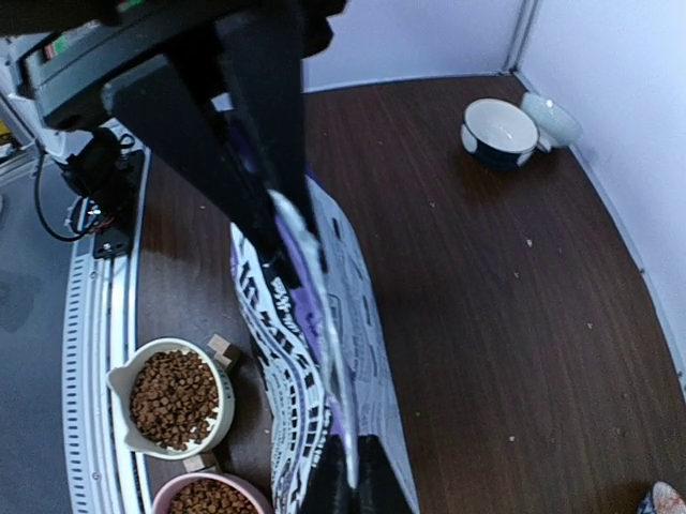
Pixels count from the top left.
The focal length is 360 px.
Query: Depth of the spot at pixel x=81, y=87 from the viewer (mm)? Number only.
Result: 64
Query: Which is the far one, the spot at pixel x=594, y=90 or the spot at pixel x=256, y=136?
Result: spot at pixel x=594, y=90
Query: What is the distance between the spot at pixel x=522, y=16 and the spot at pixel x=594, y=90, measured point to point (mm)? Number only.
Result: 214
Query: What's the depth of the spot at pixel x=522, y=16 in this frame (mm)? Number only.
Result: 542
